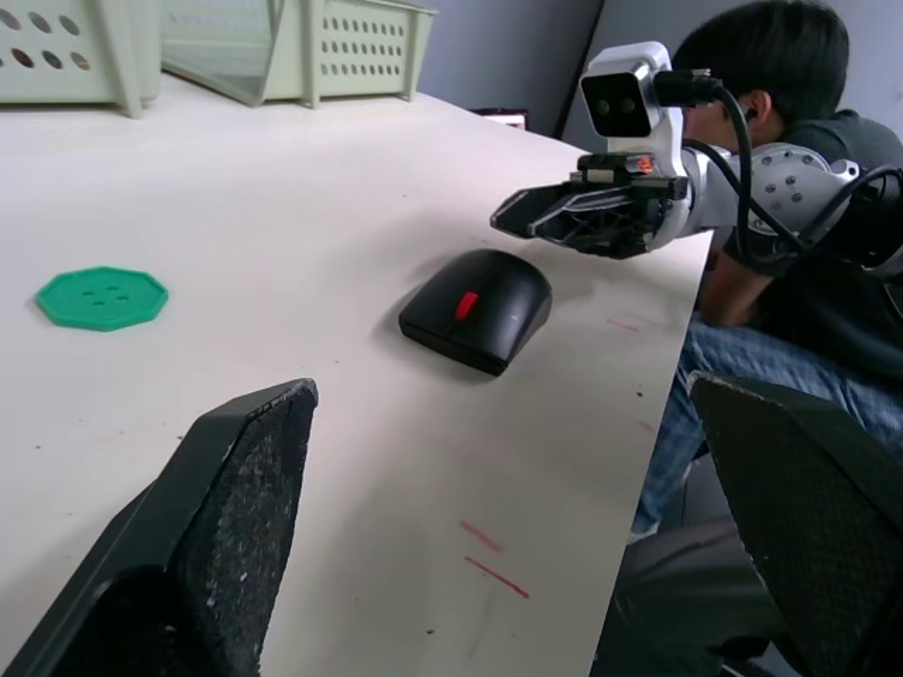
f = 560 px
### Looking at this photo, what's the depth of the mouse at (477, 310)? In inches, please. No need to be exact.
Around 10 in.

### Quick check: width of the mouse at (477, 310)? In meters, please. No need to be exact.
Around 0.06 m.

